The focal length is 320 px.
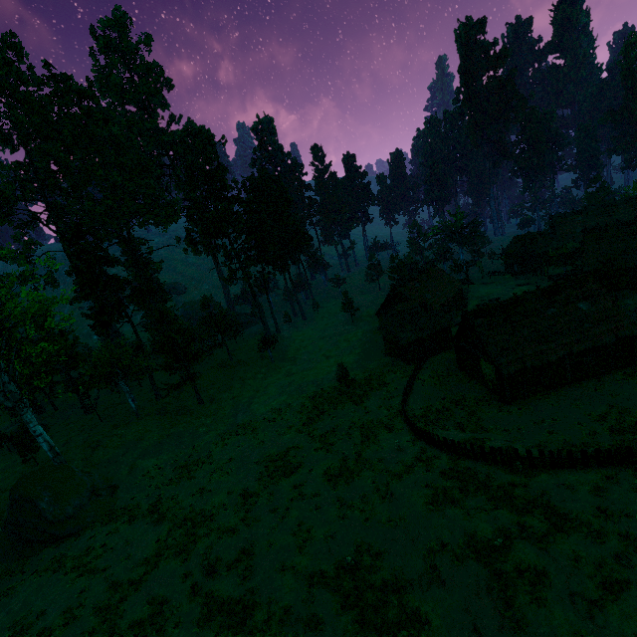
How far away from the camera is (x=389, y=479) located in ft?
70.6

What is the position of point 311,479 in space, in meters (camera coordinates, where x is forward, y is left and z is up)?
(24.89, 0.58, -12.56)

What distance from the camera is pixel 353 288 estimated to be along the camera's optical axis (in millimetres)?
79312

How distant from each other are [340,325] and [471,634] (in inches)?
1912

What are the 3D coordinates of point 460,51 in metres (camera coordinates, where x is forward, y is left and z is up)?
(78.62, -35.01, 65.97)

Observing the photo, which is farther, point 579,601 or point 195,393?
point 195,393

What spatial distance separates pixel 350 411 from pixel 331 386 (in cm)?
638

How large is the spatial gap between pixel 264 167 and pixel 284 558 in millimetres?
57391

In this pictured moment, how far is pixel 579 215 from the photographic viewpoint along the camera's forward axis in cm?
5756

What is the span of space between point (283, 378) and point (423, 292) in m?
24.1

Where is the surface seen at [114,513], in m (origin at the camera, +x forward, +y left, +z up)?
(27.69, 17.69, -16.92)

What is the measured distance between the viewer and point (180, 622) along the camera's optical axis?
16.9m

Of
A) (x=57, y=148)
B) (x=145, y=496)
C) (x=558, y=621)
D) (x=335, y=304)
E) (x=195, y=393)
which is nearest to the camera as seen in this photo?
(x=558, y=621)

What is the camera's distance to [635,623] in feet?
36.9

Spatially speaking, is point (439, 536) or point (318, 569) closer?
point (439, 536)

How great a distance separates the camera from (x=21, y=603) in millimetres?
20891

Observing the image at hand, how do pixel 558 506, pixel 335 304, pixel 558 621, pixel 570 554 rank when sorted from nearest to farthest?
pixel 558 621, pixel 570 554, pixel 558 506, pixel 335 304

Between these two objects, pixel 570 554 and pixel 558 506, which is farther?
pixel 558 506

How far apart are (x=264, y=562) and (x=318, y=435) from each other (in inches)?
474

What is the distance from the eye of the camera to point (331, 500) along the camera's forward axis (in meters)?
22.1

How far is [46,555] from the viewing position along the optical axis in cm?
2488

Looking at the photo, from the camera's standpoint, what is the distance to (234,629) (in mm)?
15820

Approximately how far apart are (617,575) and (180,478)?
30609mm
